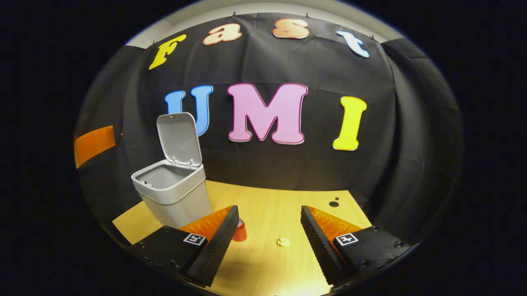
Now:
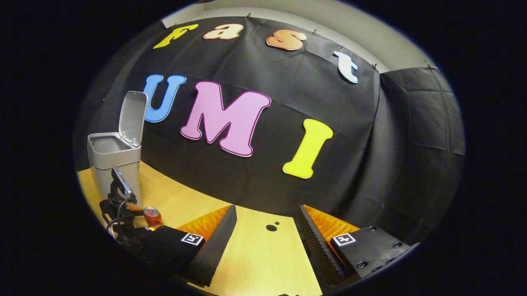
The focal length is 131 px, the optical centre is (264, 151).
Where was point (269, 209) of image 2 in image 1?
[328, 186]
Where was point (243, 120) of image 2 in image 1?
[288, 111]
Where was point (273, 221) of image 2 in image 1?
[333, 197]
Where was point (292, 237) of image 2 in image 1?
[354, 209]
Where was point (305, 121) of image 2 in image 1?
[341, 99]
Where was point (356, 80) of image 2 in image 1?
[367, 54]
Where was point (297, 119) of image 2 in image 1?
[334, 99]
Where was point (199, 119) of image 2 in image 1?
[245, 121]
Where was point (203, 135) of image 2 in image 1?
[253, 135]
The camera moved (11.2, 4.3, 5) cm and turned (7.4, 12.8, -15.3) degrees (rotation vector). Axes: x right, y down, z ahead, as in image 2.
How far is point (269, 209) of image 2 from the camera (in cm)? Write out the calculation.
Match in image 1: (328, 186)
Lens distortion: too large to triangulate
Depth by eye ≈ 68.2 cm
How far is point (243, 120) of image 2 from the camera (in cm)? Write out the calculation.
Match in image 1: (288, 111)
Lens distortion: too large to triangulate
Depth by eye ≈ 54.9 cm
